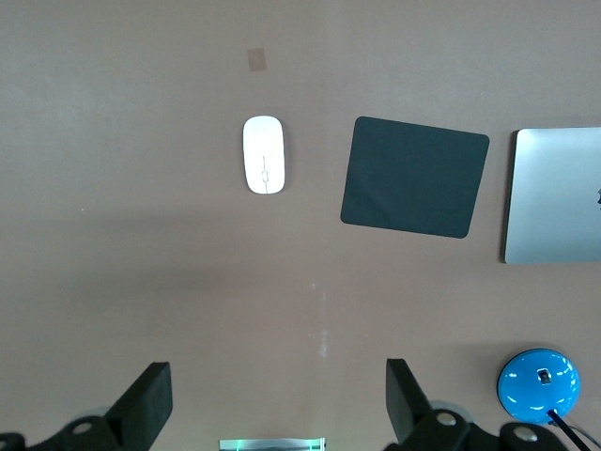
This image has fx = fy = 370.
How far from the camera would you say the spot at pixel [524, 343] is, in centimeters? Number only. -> 62.9
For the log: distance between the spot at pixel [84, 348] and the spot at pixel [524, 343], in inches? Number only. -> 29.8
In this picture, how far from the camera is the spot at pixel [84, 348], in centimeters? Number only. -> 61.1
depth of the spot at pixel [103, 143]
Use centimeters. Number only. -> 53.7
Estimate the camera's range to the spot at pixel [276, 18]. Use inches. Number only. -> 19.9
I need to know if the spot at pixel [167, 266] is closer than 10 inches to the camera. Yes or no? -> No.
